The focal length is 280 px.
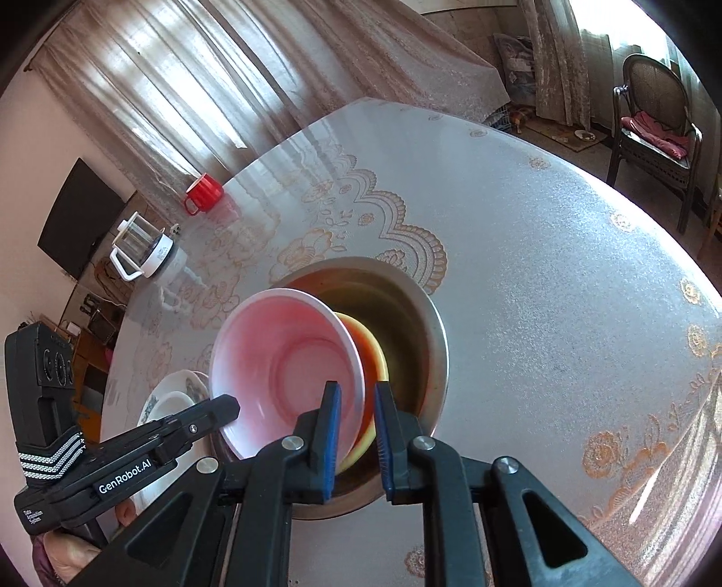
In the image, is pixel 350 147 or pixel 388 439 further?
pixel 350 147

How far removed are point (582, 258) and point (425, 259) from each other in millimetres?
142

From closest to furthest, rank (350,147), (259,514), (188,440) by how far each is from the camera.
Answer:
(259,514) < (188,440) < (350,147)

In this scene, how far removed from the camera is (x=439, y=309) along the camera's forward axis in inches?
8.16

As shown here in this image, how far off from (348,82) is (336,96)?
116 mm

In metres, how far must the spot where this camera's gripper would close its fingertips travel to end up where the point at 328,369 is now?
0.05

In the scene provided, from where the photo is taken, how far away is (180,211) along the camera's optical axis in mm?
1603

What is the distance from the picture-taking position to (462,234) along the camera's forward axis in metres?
0.23

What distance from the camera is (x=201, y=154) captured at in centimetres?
138.2

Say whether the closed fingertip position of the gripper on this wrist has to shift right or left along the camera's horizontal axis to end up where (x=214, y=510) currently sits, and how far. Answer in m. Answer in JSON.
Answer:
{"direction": "left", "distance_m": 0.037}

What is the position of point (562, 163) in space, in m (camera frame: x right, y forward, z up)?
(0.244, 0.221, 0.179)

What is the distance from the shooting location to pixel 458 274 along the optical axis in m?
0.21

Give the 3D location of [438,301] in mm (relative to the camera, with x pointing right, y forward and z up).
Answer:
(66, 211, 11)

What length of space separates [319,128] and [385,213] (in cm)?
51.7

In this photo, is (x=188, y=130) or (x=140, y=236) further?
(x=188, y=130)

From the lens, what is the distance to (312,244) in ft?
1.07

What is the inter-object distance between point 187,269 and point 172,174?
4.995 ft

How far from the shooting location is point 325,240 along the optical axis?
31.9 centimetres

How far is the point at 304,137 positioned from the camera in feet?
2.02

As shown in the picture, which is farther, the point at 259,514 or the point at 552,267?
the point at 552,267

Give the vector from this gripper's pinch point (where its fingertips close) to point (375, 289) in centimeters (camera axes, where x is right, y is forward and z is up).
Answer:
(1.2, 5.1, 5.4)

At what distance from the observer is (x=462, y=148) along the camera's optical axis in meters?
0.30

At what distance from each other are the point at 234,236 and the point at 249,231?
46 millimetres

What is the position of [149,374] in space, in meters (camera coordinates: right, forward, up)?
(-0.356, 0.377, -0.102)

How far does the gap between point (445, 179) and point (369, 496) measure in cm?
31.5

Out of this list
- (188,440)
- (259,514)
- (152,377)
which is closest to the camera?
(259,514)

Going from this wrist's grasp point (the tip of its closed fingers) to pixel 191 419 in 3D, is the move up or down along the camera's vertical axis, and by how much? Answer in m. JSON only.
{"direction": "down", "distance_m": 0.026}
